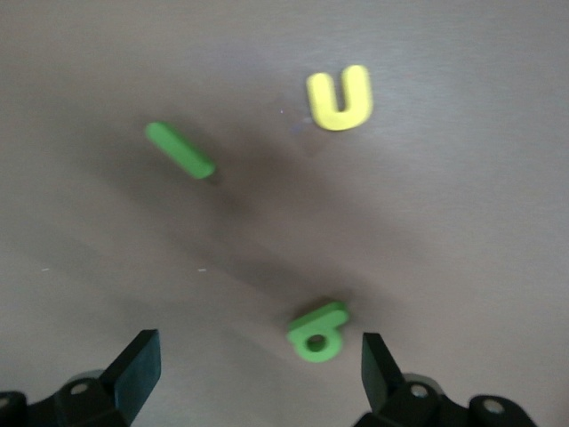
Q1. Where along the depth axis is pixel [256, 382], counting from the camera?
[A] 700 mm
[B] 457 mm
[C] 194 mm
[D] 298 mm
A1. C

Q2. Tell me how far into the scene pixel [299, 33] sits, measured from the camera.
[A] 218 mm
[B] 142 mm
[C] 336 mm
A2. B

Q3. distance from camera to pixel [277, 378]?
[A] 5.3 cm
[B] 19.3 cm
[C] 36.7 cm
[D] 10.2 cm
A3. B

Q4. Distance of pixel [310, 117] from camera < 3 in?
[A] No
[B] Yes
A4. A

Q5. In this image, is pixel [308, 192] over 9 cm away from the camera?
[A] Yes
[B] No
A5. A

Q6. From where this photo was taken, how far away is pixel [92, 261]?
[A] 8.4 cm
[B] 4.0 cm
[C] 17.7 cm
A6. C

